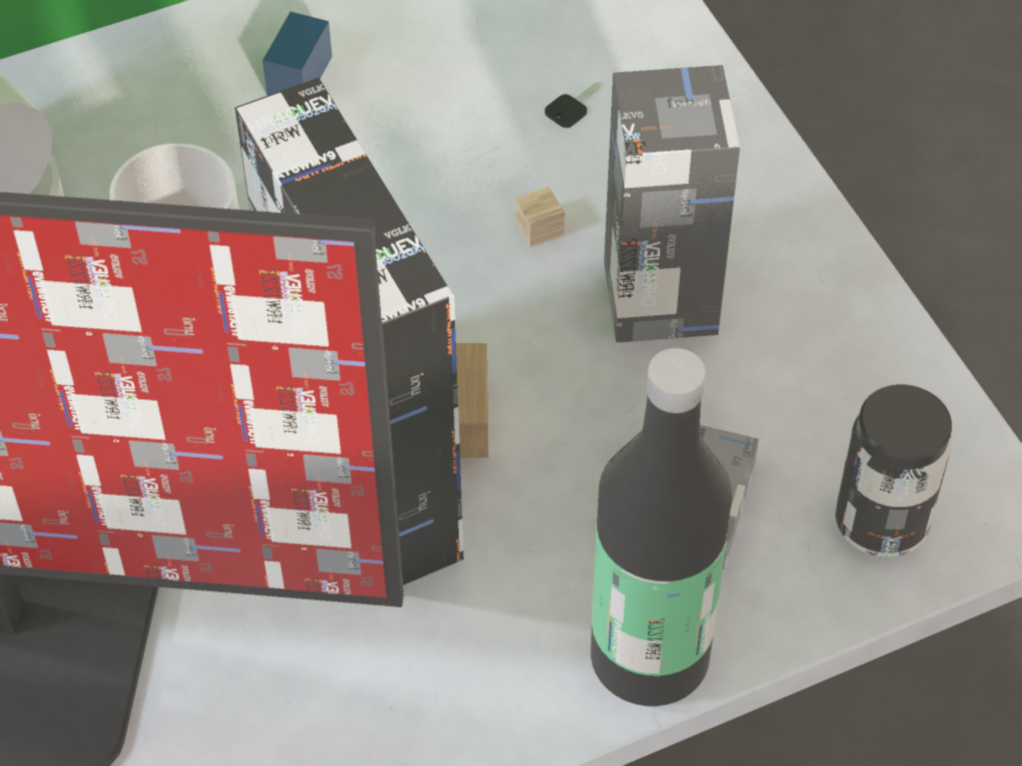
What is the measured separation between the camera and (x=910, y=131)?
2618 millimetres

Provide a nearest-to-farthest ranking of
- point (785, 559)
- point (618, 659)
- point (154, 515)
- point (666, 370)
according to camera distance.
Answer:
point (666, 370)
point (154, 515)
point (618, 659)
point (785, 559)

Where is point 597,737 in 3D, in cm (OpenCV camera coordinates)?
(5.3, 21.9, 140.1)

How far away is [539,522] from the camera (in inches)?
58.85

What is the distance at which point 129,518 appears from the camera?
1.29 m

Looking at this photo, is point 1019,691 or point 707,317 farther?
point 1019,691

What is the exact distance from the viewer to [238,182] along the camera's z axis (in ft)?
5.48

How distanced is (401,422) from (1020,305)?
130.4 cm

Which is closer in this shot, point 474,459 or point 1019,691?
point 474,459

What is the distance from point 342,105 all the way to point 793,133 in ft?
1.12

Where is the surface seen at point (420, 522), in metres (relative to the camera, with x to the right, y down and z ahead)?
(-0.056, 0.087, 1.417)

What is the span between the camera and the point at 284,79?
1700 millimetres

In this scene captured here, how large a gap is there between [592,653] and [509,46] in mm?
546

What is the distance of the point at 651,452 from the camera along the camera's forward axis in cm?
123.5

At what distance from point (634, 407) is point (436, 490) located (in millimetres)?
206

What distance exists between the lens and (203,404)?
1.19 meters

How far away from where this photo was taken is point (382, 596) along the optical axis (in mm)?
1332
